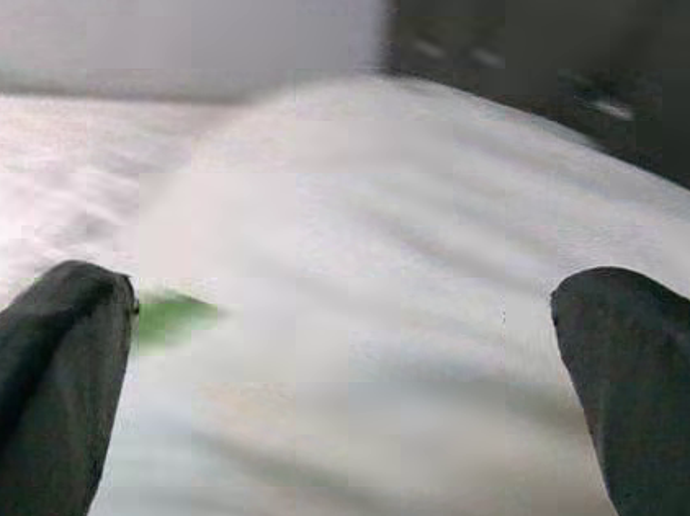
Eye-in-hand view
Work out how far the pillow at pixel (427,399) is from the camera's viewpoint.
That's 6.9in.

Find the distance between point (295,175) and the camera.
It's 10.8in away.

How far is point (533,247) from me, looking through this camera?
Estimated at 8.2in.

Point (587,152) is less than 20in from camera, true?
yes

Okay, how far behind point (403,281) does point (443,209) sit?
I'd say 1.2in.

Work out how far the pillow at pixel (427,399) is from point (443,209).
Roughly 3.1in in a straight line.

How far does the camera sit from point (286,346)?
7.5in.

